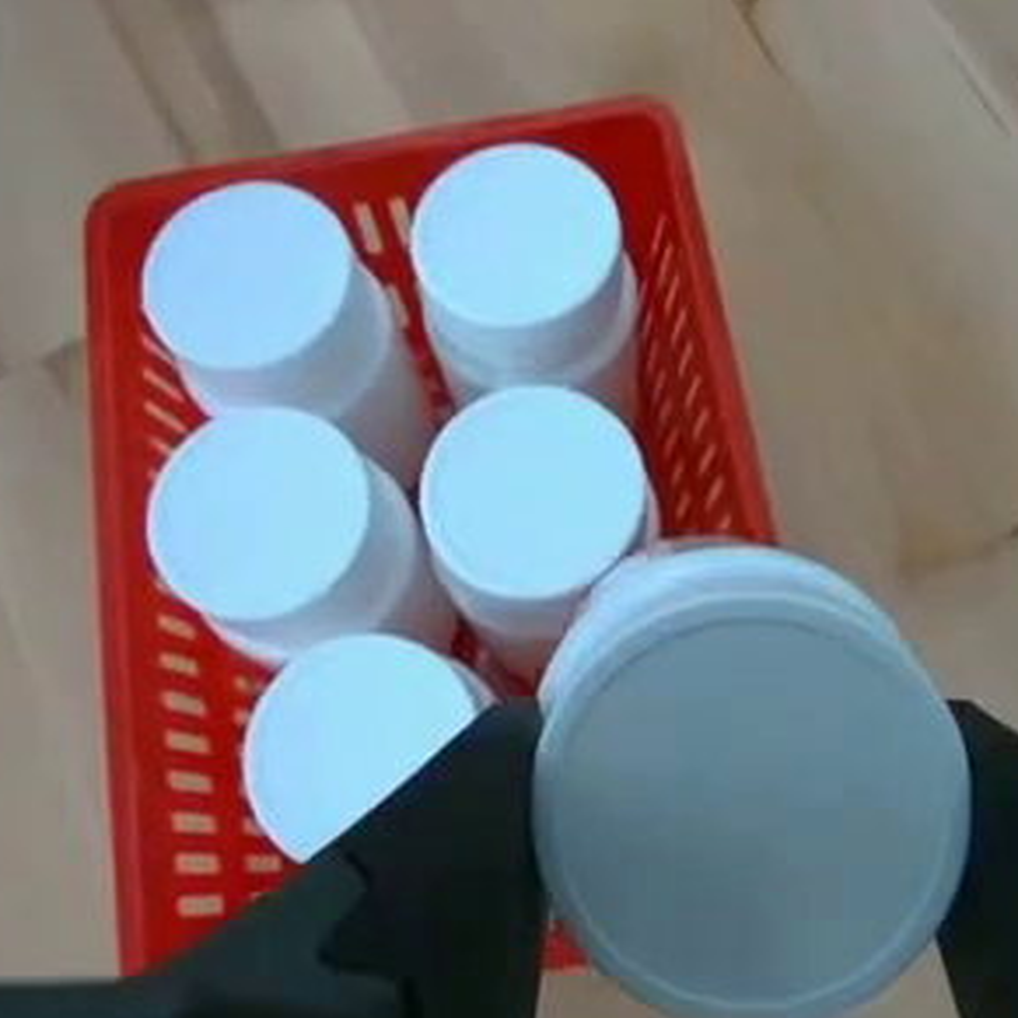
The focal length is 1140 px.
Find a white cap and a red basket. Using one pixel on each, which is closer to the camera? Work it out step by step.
White cap: pixel (365, 704), depth ≈ 16.8 cm
Red basket: pixel (194, 858), depth ≈ 18.8 cm
Compare the depths: 16.8 < 18.8
Closer: white cap
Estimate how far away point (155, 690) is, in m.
0.19
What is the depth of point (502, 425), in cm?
18.1
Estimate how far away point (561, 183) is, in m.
0.19
